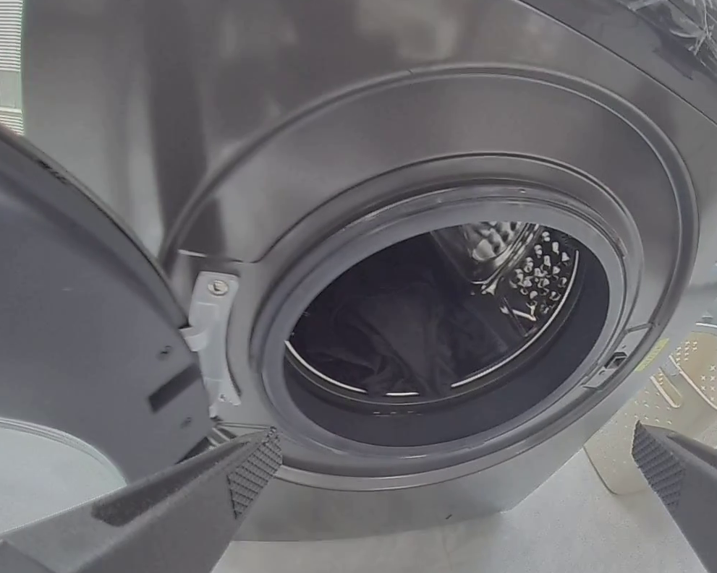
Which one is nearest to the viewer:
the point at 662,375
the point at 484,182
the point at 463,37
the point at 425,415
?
the point at 463,37

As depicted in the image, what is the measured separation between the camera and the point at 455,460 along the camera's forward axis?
1.358 ft

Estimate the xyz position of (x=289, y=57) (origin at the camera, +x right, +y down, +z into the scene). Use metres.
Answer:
(-0.032, -0.093, 0.141)

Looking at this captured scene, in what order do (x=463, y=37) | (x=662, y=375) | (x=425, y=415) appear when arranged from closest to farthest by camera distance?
(x=463, y=37), (x=425, y=415), (x=662, y=375)

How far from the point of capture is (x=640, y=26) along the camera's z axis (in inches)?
4.79

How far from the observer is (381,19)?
13.1cm

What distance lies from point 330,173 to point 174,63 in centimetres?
8.7

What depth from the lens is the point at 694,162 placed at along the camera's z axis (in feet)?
0.588

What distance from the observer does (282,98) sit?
0.501 ft

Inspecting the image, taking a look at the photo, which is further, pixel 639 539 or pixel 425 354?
pixel 639 539

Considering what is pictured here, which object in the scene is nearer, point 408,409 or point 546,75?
point 546,75

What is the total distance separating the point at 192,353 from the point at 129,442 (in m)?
0.056

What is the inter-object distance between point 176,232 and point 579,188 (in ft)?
0.764

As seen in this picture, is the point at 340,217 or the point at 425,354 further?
the point at 425,354

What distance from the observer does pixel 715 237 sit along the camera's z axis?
0.229m

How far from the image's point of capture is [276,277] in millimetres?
222

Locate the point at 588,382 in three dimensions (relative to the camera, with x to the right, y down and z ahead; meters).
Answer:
(0.247, 0.113, 0.360)

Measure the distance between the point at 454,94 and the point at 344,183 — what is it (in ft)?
0.229

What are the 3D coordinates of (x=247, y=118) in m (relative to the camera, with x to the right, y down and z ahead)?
(-0.051, -0.072, 0.158)

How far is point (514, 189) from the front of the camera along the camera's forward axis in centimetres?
19.4

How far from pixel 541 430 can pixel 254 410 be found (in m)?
0.327

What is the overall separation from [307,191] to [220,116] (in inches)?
2.17

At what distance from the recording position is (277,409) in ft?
1.017
